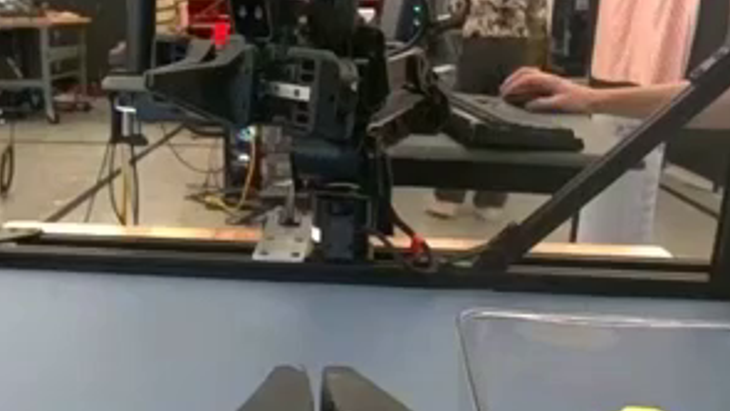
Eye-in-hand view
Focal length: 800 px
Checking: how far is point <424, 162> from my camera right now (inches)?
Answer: 45.2 in.
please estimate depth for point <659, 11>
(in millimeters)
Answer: 5383 mm.
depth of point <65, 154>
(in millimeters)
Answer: 5068 mm.
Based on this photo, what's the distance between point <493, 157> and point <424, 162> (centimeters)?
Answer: 9.5 cm.
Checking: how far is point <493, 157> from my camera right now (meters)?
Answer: 1.155 m.
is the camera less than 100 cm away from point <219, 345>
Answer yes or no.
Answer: Yes.
